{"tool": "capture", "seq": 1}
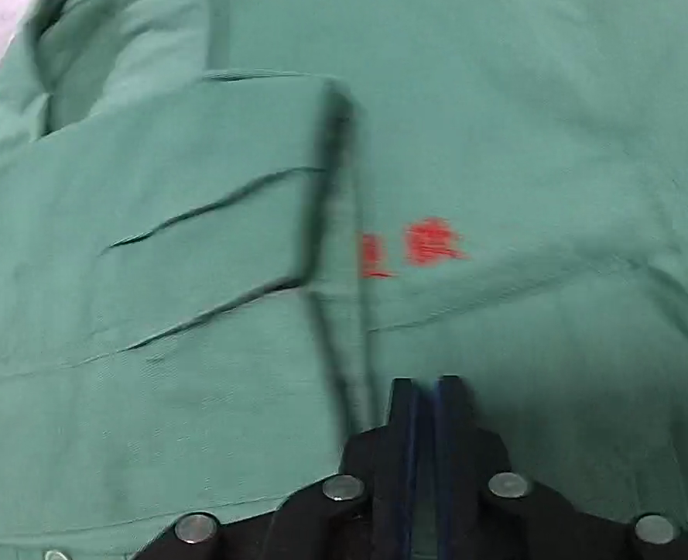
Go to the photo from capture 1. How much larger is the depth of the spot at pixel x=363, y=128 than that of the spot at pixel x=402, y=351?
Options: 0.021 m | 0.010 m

0.021 m

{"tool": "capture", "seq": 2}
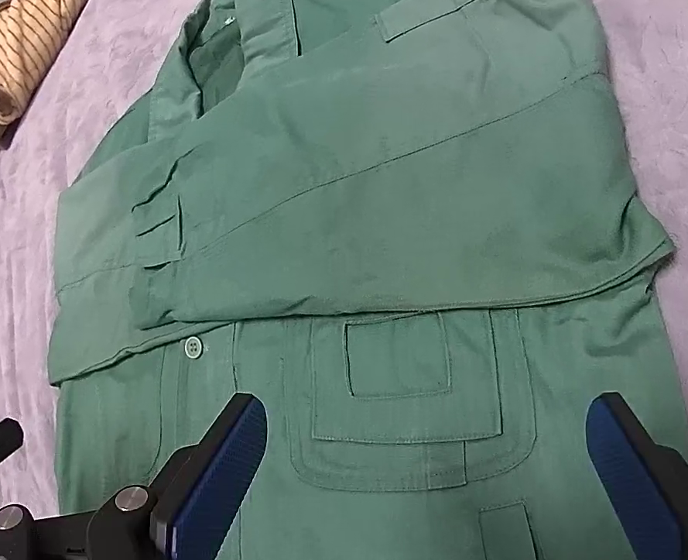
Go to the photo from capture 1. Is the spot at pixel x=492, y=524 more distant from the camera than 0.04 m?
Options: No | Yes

Yes

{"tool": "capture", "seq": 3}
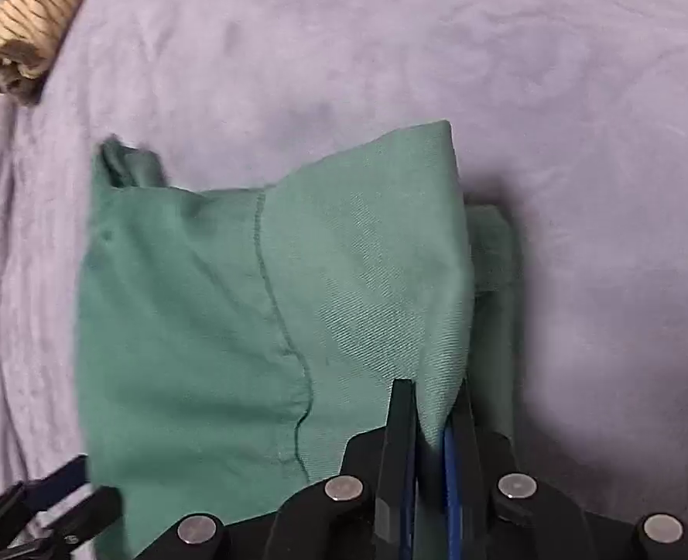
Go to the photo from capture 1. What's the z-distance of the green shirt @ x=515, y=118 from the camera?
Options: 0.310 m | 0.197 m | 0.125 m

0.125 m

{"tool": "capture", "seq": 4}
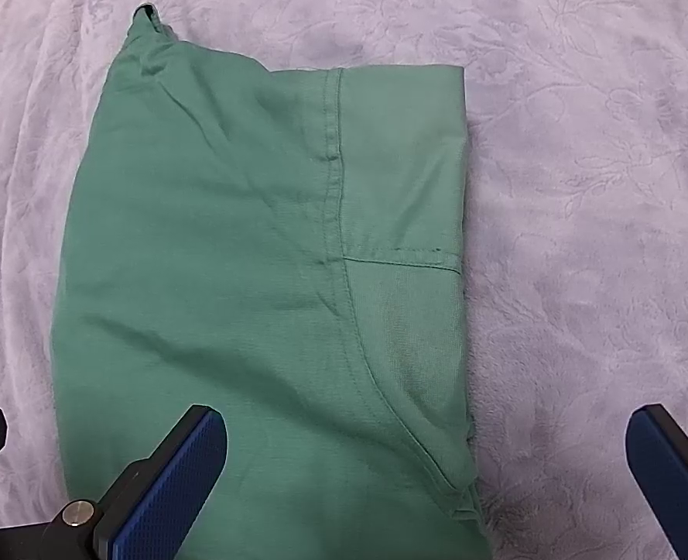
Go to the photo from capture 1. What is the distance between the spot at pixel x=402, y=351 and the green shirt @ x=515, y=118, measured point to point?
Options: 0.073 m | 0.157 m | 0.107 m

0.073 m

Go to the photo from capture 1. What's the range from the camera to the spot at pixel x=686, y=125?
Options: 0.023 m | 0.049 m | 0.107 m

0.107 m

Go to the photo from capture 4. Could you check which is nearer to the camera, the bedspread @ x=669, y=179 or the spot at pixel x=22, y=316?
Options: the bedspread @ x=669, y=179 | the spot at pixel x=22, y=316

the bedspread @ x=669, y=179

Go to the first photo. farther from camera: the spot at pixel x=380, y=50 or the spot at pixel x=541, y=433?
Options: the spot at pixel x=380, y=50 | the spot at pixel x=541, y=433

the spot at pixel x=380, y=50

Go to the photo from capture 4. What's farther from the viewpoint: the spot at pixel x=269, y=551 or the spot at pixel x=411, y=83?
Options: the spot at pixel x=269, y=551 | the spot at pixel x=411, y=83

the spot at pixel x=411, y=83

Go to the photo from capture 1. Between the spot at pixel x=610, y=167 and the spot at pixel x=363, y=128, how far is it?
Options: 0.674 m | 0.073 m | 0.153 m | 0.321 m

0.073 m

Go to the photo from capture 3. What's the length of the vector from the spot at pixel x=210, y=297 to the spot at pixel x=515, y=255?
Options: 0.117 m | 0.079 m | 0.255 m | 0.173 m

0.117 m

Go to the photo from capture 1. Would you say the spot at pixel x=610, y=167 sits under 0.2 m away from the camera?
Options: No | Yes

Yes

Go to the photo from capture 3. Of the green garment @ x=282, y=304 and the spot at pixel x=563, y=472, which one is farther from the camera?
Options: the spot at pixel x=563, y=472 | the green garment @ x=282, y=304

the green garment @ x=282, y=304

